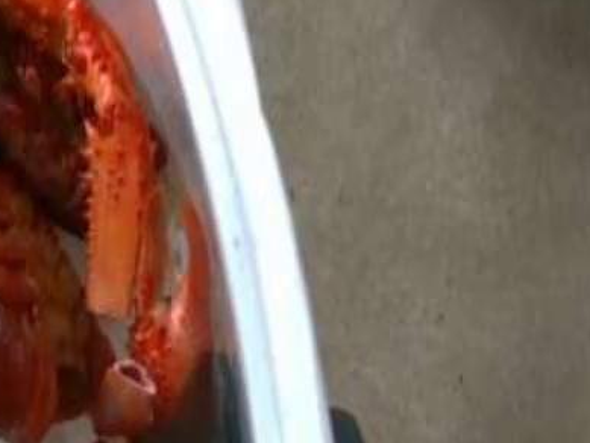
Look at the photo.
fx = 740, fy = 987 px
| camera-to-pixel (319, 8) distance | 76 centimetres. |
| camera-to-pixel (496, 314) distance | 71 centimetres. |
| camera-to-pixel (428, 137) distance | 73 centimetres. |
